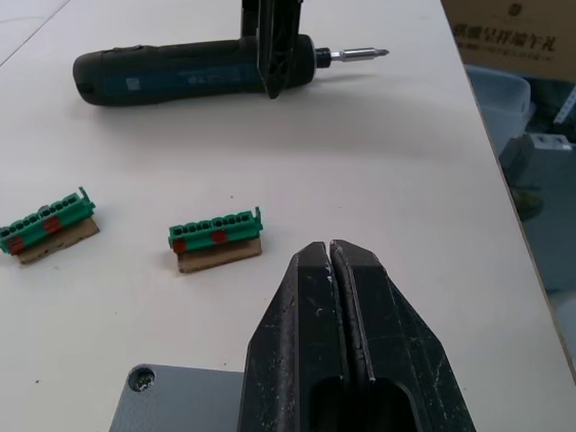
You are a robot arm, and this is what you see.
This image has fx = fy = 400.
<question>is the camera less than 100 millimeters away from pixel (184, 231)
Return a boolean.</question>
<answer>false</answer>
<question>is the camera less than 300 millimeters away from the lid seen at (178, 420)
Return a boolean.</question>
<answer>true</answer>
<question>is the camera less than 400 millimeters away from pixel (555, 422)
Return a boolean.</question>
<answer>true</answer>
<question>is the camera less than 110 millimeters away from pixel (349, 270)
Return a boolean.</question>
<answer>true</answer>
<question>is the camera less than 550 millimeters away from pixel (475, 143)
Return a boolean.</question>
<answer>true</answer>
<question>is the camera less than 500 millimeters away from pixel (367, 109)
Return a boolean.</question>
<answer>true</answer>
